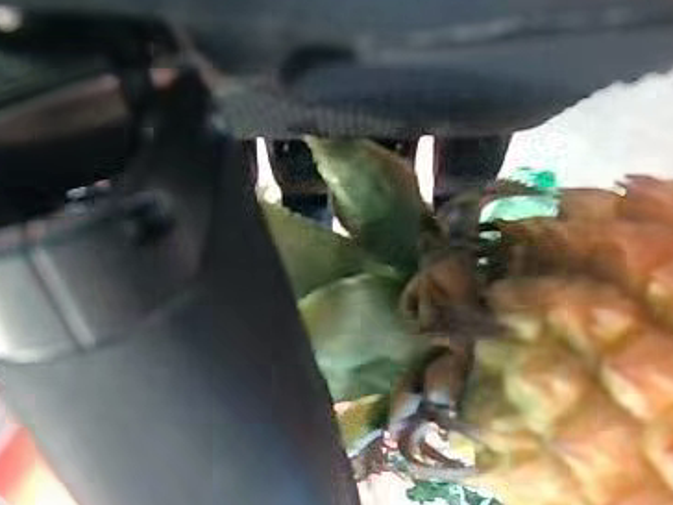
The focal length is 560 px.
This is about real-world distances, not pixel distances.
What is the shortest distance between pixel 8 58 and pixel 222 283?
0.099ft

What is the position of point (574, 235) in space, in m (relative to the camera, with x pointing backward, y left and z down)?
(-0.116, -0.049, -0.003)

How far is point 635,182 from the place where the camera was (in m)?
0.122

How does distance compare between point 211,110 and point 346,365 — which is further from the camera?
point 346,365

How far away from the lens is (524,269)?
125 mm

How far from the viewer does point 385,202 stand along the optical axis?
0.131 metres

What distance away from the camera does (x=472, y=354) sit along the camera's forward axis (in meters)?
0.123

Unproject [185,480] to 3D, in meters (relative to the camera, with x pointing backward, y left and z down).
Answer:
(-0.072, 0.020, 0.030)

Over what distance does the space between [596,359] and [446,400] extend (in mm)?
44

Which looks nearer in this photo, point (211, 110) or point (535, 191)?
point (211, 110)

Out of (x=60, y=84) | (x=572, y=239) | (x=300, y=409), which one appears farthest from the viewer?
(x=572, y=239)

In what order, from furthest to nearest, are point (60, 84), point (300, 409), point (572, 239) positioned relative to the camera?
point (572, 239)
point (300, 409)
point (60, 84)

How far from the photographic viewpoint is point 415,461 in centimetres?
11.9

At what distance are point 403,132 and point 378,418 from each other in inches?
2.78

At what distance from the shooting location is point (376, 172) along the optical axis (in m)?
0.127

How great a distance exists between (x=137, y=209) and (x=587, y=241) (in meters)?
0.092

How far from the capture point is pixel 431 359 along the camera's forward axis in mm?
124

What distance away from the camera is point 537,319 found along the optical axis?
0.112 meters

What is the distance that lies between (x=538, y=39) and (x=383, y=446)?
0.304ft

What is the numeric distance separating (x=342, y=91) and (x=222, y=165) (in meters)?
0.016

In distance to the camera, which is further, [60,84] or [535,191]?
[535,191]

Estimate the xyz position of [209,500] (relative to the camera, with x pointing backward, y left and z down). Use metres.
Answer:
(-0.075, 0.018, 0.035)

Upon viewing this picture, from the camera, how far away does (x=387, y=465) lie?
4.92 inches
